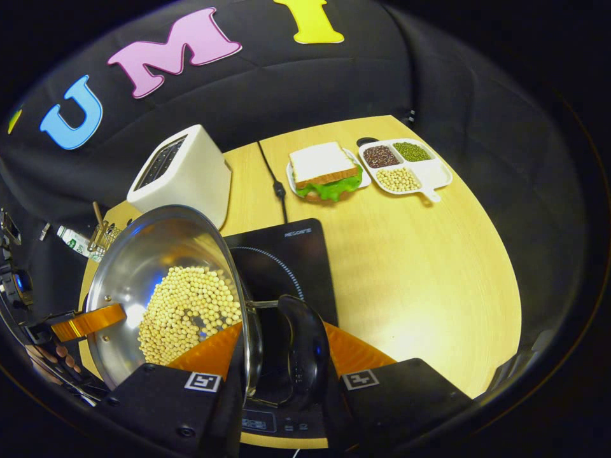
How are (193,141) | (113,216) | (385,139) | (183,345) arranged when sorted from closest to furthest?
(183,345) → (193,141) → (385,139) → (113,216)

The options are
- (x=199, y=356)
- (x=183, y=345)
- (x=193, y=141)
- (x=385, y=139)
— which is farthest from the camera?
(x=385, y=139)

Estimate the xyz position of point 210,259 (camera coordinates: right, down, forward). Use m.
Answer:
(-0.095, 0.036, 0.189)

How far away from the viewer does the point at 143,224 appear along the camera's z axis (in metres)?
0.17

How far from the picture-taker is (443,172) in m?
0.30

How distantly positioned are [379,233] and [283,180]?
215 mm

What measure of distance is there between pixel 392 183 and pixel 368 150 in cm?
11.0

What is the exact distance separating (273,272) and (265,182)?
238 millimetres

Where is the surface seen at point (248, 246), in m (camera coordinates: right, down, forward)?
(-0.075, 0.026, 0.260)

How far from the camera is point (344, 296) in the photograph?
239 millimetres

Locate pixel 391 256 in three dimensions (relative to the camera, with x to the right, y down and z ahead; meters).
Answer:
(0.118, 0.040, 0.257)

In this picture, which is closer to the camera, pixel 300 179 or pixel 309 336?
pixel 309 336

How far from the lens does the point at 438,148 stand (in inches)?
25.51

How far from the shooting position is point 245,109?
0.51 metres

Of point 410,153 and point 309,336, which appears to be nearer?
point 309,336

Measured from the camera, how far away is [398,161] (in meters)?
0.34

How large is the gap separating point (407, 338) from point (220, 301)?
22.0 cm

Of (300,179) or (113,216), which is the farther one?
(113,216)

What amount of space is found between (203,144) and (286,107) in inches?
13.86

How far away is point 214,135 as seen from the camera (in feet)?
1.80

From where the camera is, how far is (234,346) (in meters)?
0.09

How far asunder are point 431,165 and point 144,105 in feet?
2.54

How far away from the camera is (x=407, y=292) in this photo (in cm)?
22.5
